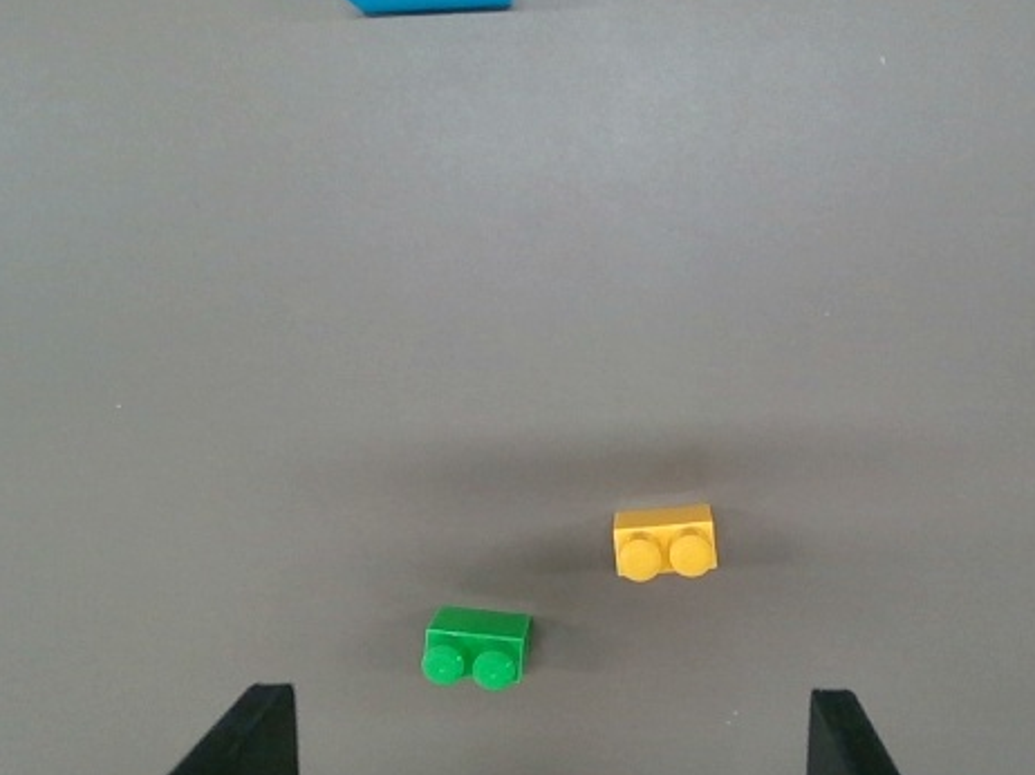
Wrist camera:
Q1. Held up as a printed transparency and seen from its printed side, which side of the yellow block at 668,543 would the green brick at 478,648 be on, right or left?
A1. left

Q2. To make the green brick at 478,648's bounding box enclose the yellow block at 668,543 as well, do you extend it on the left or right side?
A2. right

